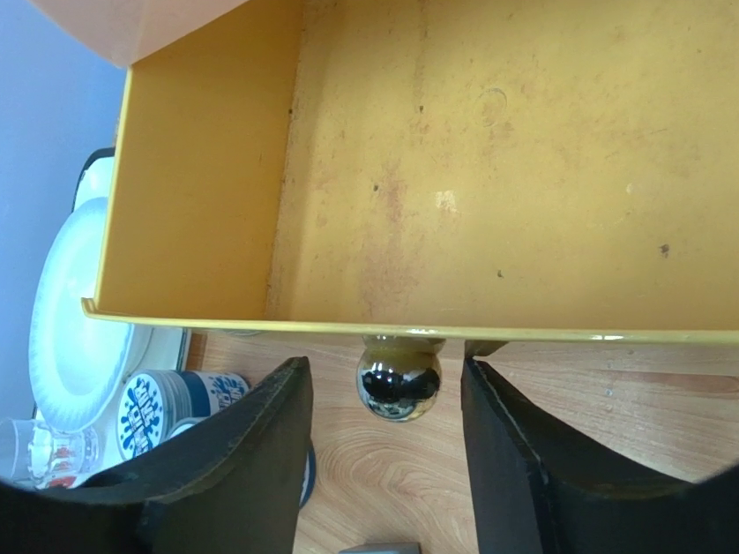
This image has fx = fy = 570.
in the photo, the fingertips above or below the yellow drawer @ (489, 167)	below
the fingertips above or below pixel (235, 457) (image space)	above
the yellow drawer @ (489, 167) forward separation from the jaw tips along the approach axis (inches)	2.8
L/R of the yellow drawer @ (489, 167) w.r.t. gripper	right
